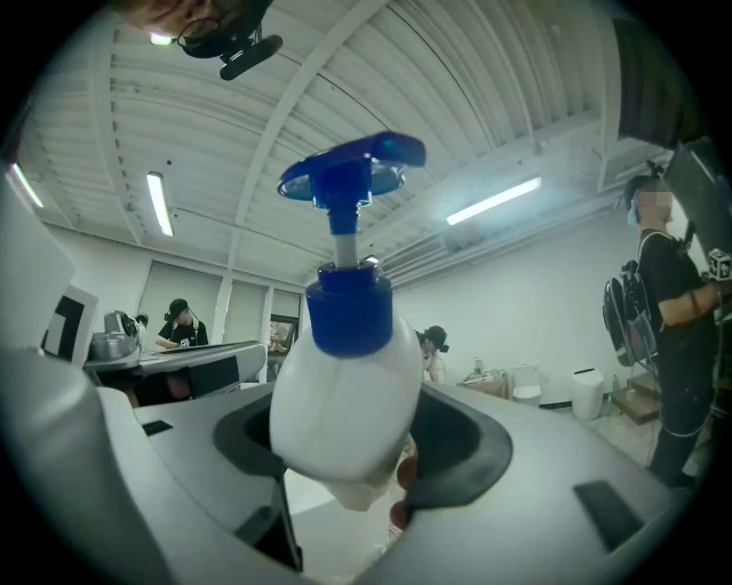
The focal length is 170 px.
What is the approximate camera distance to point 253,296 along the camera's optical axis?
344.9 centimetres

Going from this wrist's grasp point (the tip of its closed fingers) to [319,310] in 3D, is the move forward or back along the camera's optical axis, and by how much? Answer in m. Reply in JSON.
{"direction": "back", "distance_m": 0.047}

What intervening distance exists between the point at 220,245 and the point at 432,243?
3699 millimetres

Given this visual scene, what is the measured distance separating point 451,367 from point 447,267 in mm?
1831

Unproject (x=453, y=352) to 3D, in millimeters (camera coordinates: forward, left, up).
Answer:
(2752, -1582, -1026)

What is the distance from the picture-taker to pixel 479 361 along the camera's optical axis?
2.02 m

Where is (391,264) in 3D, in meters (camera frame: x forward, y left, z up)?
(3.214, -0.533, 0.566)

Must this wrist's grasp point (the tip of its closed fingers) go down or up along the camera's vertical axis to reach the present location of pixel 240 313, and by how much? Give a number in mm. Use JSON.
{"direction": "down", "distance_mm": 356}

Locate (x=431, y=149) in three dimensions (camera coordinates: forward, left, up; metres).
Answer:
(1.344, -0.675, 1.441)

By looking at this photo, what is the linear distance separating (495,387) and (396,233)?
8.261 feet

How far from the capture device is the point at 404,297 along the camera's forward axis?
3804 mm

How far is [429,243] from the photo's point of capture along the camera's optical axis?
261.3cm

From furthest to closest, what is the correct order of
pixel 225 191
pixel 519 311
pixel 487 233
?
1. pixel 487 233
2. pixel 519 311
3. pixel 225 191

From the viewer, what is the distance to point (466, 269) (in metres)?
2.88

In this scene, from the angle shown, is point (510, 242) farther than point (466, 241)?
No

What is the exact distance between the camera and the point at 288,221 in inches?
88.97

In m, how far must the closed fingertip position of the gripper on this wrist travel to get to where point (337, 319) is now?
0.07

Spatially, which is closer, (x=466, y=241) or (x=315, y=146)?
(x=315, y=146)

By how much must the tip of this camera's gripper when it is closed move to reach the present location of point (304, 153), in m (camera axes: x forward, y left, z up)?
(1.262, 0.569, 1.436)

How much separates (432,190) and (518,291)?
203.2cm

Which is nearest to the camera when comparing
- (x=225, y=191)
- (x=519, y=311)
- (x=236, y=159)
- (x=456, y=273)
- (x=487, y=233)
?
(x=236, y=159)

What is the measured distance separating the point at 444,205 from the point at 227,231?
3.27 m

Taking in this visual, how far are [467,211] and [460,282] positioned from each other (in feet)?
5.16

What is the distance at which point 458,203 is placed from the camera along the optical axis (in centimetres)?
199.9

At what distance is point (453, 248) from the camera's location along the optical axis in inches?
116.85

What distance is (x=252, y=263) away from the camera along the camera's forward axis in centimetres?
326.0
